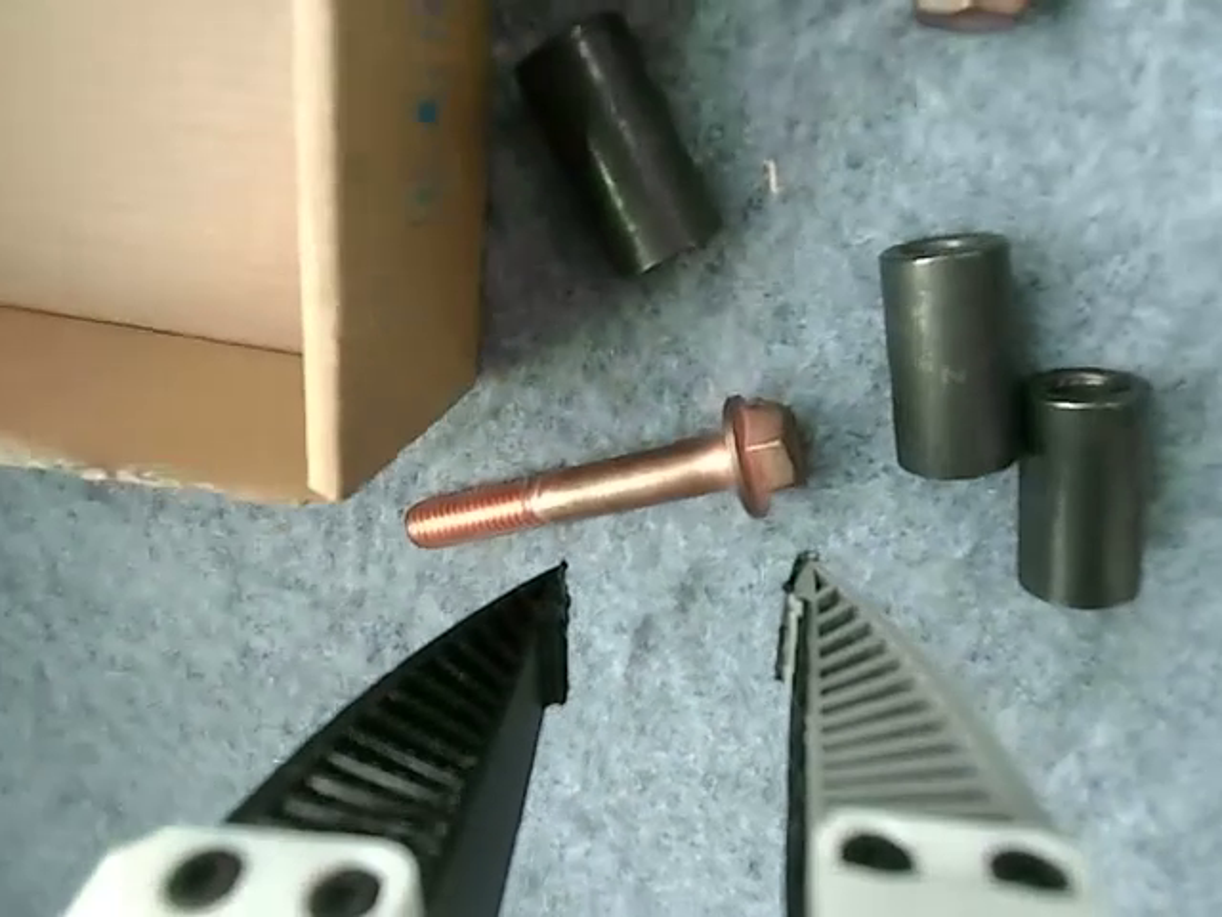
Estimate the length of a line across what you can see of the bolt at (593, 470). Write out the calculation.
Real size ≈ 6.2 cm
Edge pixels: (477, 483), (806, 449)
Size in pixels = √((806 - 477)² + (483 - 449)²) = 331 px
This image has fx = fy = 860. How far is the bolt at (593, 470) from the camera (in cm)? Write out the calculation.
Depth = focal length × real size / size in pixels = 860 × 6.2 / 331 = 16.1 cm
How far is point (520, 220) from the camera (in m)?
0.144
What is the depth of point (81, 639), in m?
0.202
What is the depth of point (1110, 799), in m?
0.163
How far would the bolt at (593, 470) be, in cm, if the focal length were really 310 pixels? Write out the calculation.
Depth = focal length × real size / size in pixels = 310 × 6.2 / 331 = 5.8 cm
